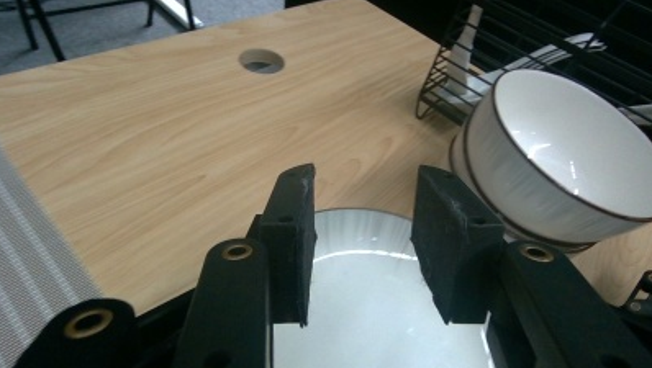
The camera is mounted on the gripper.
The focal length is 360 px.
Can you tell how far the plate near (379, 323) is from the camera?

The depth is 0.219 meters.

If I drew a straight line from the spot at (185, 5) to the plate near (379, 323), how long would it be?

~1.294 meters

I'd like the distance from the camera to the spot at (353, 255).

Close to 0.234 meters.

